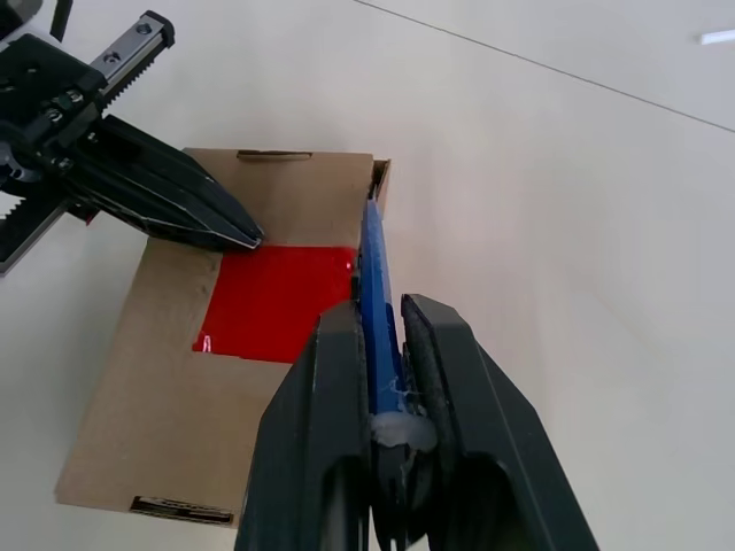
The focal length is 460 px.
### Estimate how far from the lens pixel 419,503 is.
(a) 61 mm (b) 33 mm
(a)

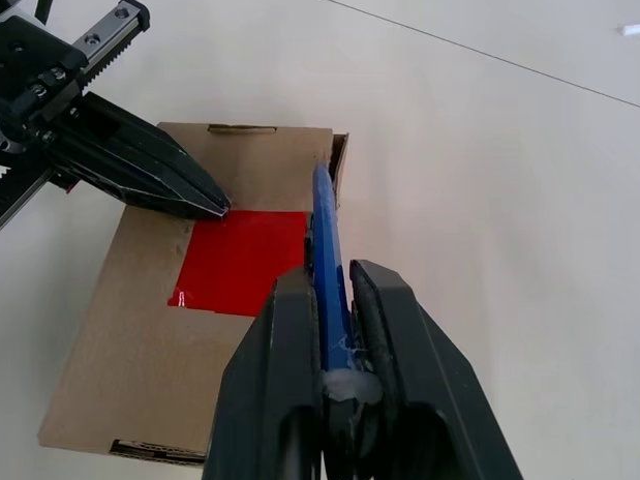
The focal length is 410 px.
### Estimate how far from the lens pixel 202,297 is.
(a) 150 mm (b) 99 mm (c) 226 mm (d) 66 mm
(a)

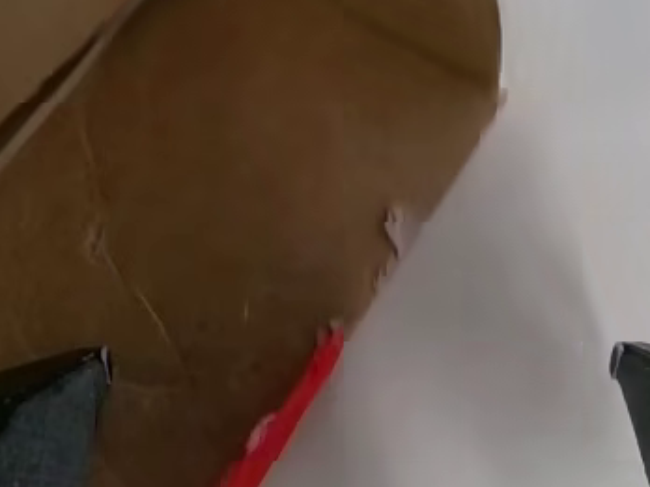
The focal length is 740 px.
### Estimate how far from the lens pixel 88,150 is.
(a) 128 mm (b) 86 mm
(a)

